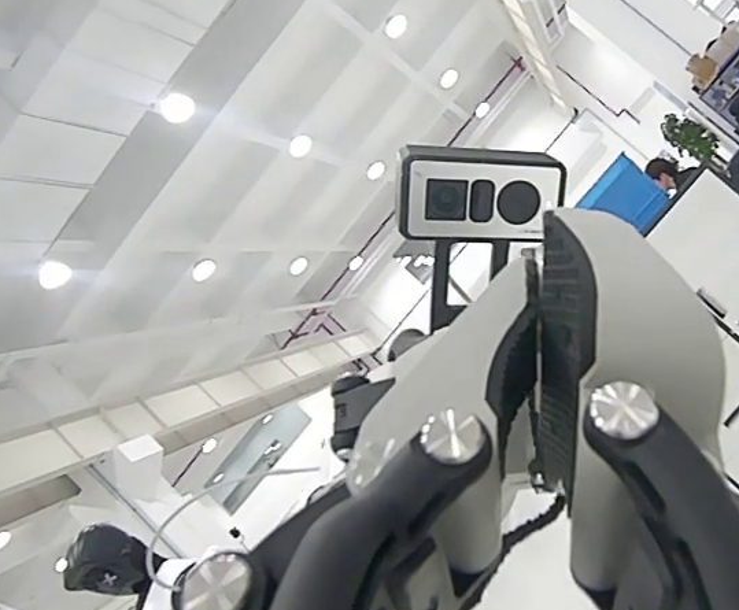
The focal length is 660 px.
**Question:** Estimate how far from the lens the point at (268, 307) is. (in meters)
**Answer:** Roughly 7.165 m

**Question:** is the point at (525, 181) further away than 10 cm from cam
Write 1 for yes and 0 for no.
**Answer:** 1

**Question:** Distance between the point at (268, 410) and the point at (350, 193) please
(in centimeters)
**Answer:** Roughly 231.7 cm

